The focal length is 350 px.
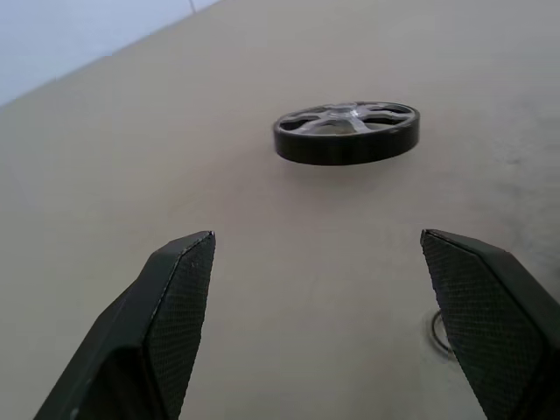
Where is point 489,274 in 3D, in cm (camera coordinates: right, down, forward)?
(4.3, 1.3, 6.8)

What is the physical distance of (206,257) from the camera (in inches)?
3.62

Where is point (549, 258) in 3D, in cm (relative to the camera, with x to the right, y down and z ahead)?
(10.6, 1.9, 13.0)

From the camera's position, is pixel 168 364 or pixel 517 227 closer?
pixel 168 364

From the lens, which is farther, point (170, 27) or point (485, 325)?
point (170, 27)

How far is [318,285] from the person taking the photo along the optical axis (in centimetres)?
13.3

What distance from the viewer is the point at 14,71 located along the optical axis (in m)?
0.442

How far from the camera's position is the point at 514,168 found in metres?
0.168

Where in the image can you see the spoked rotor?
[346,133]

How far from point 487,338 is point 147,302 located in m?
0.068

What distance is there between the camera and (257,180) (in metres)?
0.206

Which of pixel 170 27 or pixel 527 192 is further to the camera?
pixel 170 27

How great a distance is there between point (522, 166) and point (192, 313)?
174 mm

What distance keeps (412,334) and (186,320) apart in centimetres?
5.7

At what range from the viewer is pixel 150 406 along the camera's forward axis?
6.0cm

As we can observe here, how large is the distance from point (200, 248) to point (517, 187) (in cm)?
15.3

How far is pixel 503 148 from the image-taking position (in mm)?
180

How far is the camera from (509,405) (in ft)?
0.206
